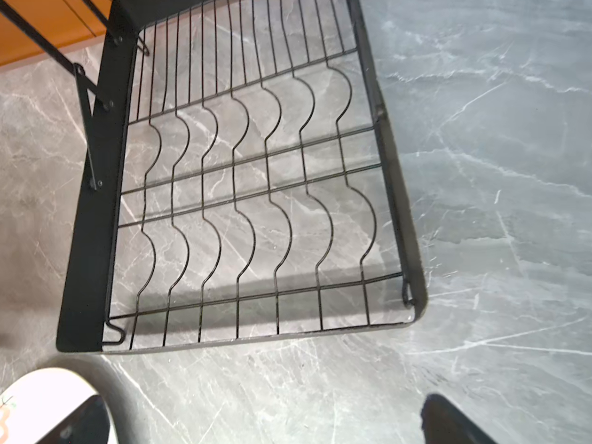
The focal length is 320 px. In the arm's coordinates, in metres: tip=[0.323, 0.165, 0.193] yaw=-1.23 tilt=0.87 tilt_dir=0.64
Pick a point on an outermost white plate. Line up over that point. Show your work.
Outermost white plate: pixel (47, 392)
Going straight down, the gripper lands at: (338, 380)
Offset right in the image ≈ -0.301 m
Offset up in the image ≈ -0.020 m
Image right, in the arm's axes = (cos(yaw), sin(yaw)) = (cos(-1.23), sin(-1.23)) = (0.334, -0.942)
Image up, in the arm's axes = (-sin(yaw), cos(yaw)) = (0.942, 0.334)
Move = offset right × image right + offset up × image up = -0.301 × (0.334, -0.942) + (-0.020) × (0.942, 0.334) = (-0.119, 0.277) m
New position = tip + move = (0.323, 0.165) + (-0.119, 0.277) = (0.204, 0.442) m
Length of the move = √((-0.119)² + 0.277²) = 0.301 m
Lined up to begin with (within 0.02 m)? 0.301 ≥ 0.02, so no
